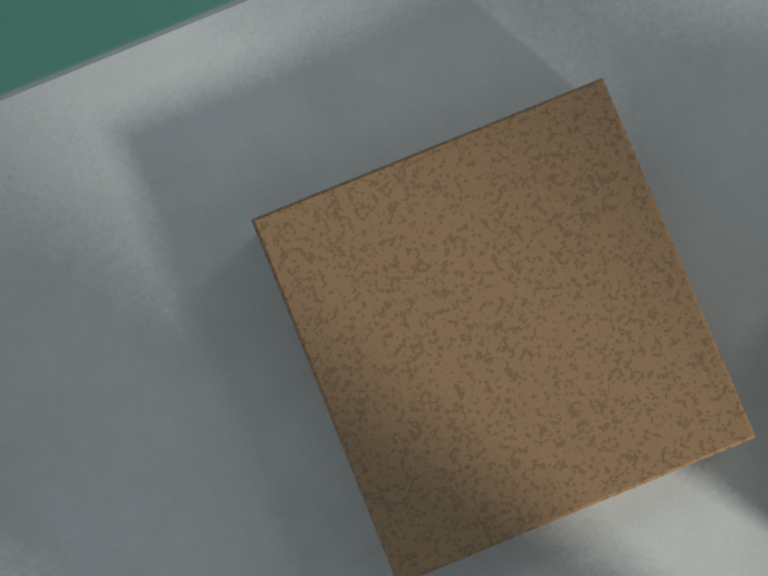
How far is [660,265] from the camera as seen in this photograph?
0.270 metres

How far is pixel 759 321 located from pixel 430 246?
3.45 inches

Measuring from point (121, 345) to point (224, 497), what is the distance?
4.6cm

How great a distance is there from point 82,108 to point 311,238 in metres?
0.073

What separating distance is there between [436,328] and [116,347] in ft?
0.269

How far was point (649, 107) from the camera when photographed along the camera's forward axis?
29.5cm

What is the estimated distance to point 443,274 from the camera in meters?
0.270

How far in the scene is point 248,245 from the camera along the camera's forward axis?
0.292 m

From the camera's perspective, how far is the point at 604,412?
0.268 metres

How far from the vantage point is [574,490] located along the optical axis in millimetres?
266

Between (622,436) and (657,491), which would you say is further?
(657,491)

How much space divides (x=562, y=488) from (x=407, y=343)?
0.048 metres

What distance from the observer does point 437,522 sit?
266 millimetres

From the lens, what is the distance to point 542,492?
266mm

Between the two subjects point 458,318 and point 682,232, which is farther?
point 682,232

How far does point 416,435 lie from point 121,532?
0.080 m

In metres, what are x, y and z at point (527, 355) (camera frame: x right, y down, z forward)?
(0.033, 0.016, 0.268)

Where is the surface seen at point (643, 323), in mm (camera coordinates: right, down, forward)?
(60, 8, 269)

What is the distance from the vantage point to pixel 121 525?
28.7 centimetres

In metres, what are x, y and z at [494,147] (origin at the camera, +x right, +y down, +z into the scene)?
(0.026, -0.033, 0.272)
